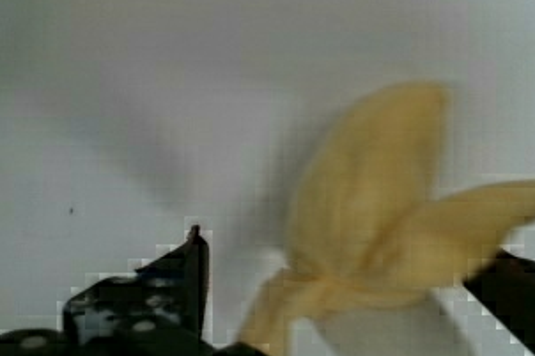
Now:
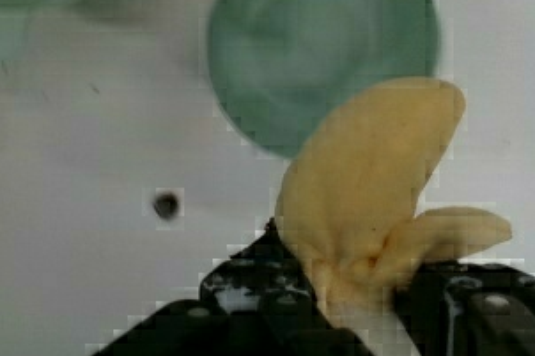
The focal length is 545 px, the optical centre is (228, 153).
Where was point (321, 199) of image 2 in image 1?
moved
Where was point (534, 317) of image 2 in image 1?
on the gripper
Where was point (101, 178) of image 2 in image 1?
out of view
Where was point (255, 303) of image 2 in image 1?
on the gripper
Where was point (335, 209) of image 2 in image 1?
moved
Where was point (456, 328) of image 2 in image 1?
on the gripper
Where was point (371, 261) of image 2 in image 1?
moved
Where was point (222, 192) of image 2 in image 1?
out of view
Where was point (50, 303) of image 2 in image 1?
out of view
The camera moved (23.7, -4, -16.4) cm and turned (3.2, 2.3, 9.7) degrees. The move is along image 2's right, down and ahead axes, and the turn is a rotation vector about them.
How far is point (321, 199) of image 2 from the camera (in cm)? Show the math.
In image 1: it moved, so can't triangulate
Depth: about 14.1 cm
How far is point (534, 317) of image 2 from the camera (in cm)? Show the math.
In image 1: it moves with the camera, so can't triangulate
Depth: about 10.8 cm
